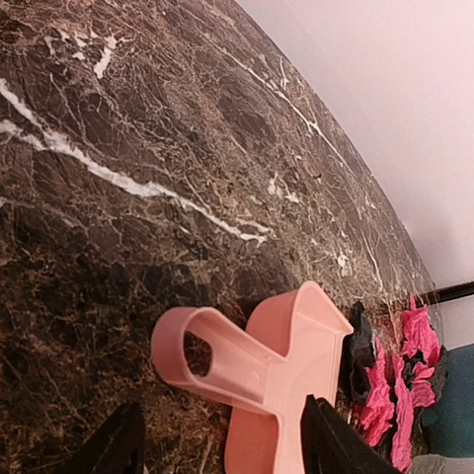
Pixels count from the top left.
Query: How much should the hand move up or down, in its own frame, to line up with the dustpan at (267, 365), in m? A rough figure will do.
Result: 0.02 m down
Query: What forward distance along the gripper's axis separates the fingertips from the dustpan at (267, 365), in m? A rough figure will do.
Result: about 0.04 m
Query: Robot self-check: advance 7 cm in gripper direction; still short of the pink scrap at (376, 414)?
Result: yes
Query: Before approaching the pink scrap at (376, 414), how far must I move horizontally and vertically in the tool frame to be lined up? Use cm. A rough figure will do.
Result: 13 cm right, 15 cm down
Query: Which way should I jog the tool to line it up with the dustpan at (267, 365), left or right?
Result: right
